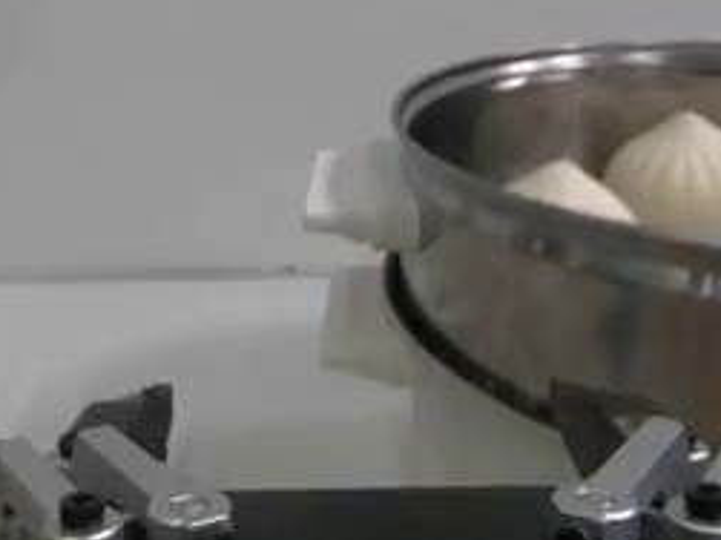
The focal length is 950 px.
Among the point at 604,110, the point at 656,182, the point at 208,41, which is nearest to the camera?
the point at 656,182

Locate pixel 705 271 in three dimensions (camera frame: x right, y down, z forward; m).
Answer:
(0.092, 0.000, 0.259)

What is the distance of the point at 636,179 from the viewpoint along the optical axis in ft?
1.466

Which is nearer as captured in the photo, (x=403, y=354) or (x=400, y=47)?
(x=403, y=354)

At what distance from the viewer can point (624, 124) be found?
486 mm

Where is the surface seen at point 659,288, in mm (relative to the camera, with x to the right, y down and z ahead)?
(83, 5, 268)

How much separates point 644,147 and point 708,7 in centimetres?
29.1

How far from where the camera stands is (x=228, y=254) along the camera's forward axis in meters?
0.748

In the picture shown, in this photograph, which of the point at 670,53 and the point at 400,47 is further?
the point at 400,47

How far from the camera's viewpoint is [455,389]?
33.8 centimetres

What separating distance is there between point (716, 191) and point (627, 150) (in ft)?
0.149

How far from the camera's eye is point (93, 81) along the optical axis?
0.688 metres

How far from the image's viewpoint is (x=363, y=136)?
28.05 inches

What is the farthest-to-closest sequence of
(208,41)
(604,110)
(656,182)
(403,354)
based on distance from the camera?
(208,41)
(604,110)
(656,182)
(403,354)

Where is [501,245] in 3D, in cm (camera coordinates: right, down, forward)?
(4.4, -0.8, 30.2)

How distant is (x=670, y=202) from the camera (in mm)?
437

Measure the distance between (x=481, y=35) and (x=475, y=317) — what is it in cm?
40.6

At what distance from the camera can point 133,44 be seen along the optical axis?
677mm

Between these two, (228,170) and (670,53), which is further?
(228,170)

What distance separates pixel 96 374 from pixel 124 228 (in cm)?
15.7

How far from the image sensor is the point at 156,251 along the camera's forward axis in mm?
745

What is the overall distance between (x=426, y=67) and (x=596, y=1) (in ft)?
0.428

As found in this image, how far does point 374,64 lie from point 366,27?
0.029 metres
